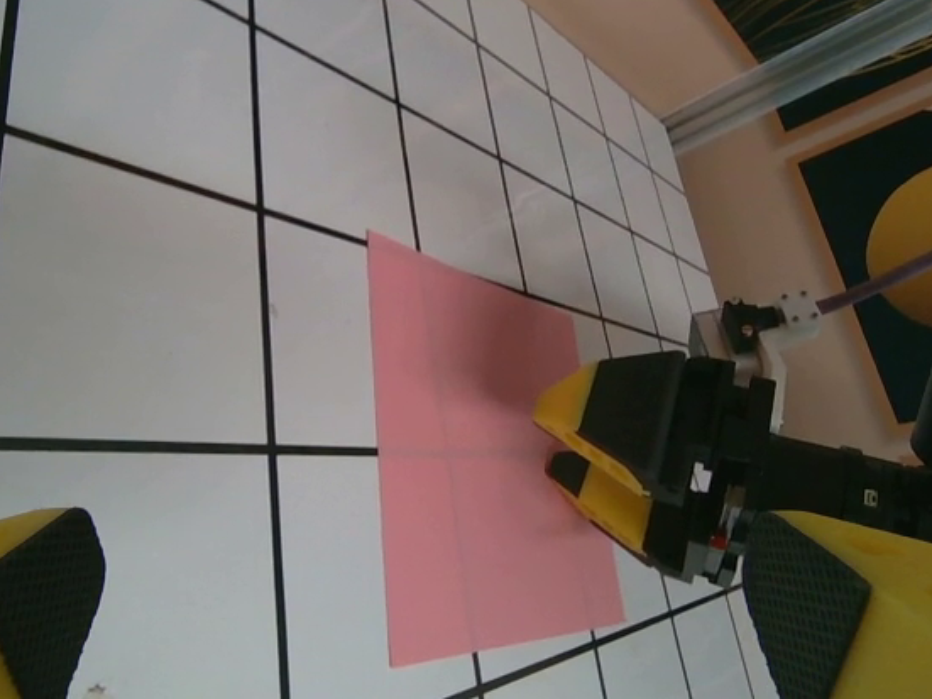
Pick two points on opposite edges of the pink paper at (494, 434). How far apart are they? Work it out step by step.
Actual size ≈ 18.7 cm
Edges: (486, 283), (507, 643)
Apparent size = sqrt((507 - 486)^2 + (643 - 283)^2) = 361 px
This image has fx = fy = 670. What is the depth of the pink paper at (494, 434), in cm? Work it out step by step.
Distance from the camera = focal length * actual size / apparent size = 670 * 18.7 / 361 = 34.7 cm
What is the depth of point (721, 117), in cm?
82.9
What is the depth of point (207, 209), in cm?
26.2
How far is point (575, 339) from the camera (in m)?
0.45
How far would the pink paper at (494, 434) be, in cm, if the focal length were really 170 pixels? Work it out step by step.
Distance from the camera = focal length * actual size / apparent size = 170 * 18.7 / 361 = 8.8 cm
